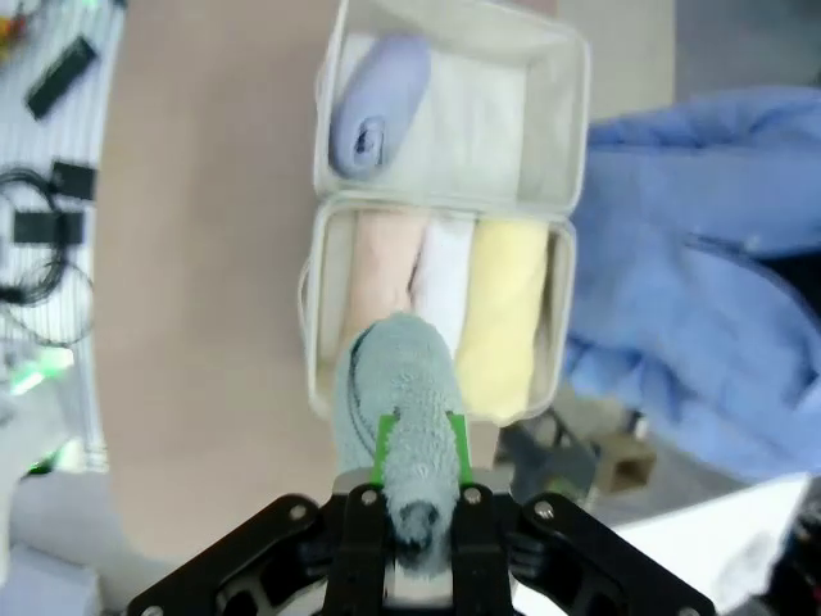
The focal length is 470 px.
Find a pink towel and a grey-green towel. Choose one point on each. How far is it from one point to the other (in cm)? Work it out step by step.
Pink towel: pixel (372, 289), depth: about 51.5 cm
Grey-green towel: pixel (397, 385), depth: about 16.1 cm
Offset across the image: about 6.8 cm
Depth offset = 51.5 - 16.1 = 35.4 cm
Straight-line distance = sqrt(offset across the image^2 + depth offset^2) = sqrt(6.8^2 + 35.4^2) = 36.0 cm
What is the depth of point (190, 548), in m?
0.626
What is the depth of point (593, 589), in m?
0.082
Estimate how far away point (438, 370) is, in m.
0.171
